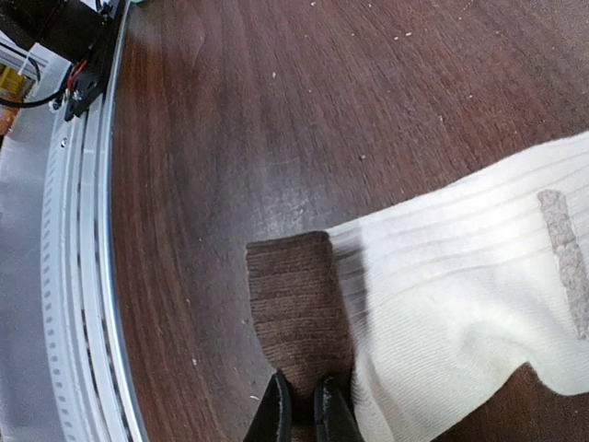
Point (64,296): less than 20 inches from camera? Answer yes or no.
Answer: Yes
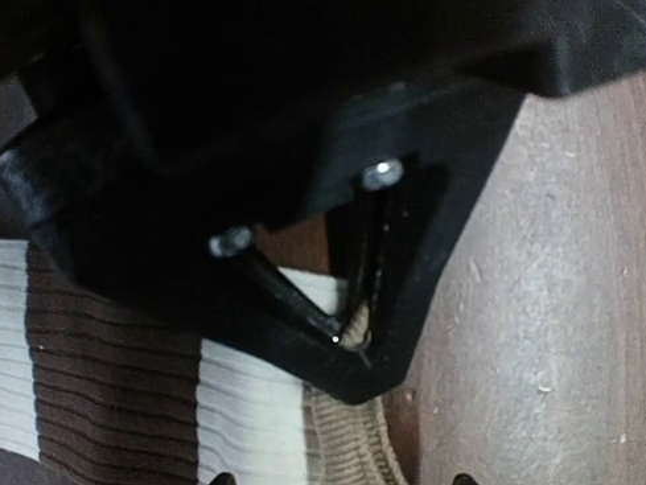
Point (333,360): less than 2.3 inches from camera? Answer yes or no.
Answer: No
